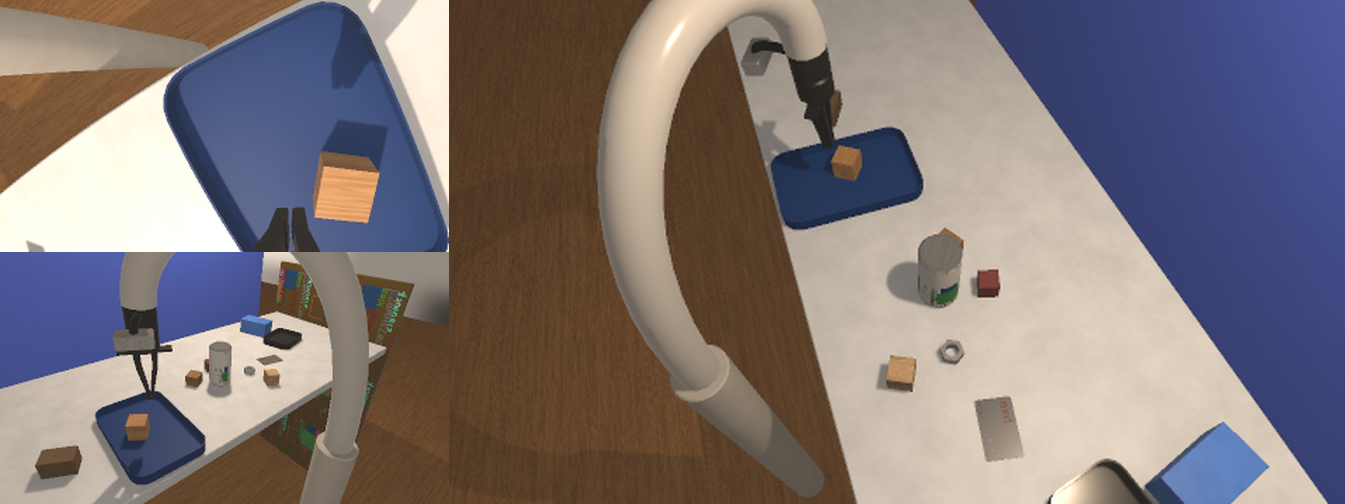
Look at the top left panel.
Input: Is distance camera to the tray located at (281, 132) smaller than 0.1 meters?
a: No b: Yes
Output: a
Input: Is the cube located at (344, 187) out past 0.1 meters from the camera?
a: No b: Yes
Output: b
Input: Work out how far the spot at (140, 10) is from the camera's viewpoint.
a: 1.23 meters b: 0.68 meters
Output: a
